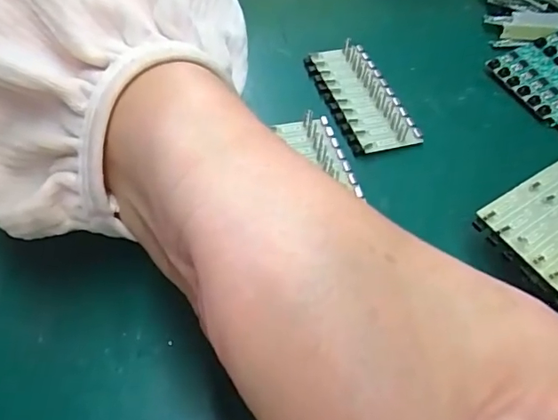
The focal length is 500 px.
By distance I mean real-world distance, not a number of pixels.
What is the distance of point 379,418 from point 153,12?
5.49 inches

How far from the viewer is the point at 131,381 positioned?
182 millimetres

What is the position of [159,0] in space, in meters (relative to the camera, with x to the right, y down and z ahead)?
(-0.040, -0.069, 0.165)

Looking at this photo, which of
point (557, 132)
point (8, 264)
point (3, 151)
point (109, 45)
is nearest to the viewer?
point (109, 45)

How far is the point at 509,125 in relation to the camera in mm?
266

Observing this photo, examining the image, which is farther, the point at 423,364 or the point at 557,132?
the point at 557,132

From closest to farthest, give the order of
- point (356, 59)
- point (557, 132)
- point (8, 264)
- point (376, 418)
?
point (376, 418) < point (8, 264) < point (557, 132) < point (356, 59)

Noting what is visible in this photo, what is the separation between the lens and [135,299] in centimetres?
19.5

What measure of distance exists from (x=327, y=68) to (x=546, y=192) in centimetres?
13.1

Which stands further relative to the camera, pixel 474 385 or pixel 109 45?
pixel 109 45

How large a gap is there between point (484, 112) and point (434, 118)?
0.088ft

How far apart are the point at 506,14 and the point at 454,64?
0.054 meters

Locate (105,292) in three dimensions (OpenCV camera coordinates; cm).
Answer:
(-6.9, 3.3, 19.7)

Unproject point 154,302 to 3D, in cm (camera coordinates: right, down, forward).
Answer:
(-4.9, 3.6, 19.4)

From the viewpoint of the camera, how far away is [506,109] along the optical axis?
10.59 inches

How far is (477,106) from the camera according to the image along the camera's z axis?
272 mm

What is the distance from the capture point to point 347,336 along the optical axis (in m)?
0.090

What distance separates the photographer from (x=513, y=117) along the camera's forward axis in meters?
0.267

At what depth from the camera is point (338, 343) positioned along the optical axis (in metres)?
0.089

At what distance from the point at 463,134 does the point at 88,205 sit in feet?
0.644

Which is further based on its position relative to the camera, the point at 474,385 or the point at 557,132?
the point at 557,132

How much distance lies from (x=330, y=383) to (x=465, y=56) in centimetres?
25.9

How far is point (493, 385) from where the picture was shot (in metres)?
0.097
